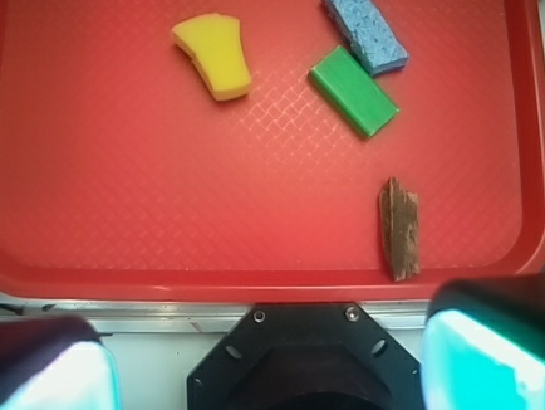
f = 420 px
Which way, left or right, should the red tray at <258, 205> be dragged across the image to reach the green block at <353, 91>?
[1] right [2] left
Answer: [1]
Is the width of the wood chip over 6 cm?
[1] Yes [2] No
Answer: [2]
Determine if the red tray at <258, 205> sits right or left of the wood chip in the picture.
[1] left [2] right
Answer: [1]
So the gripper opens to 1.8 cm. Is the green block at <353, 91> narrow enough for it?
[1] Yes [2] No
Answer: [2]
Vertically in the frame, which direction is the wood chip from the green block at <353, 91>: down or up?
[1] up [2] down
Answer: [2]
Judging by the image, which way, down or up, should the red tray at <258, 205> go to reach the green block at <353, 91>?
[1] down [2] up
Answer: [2]
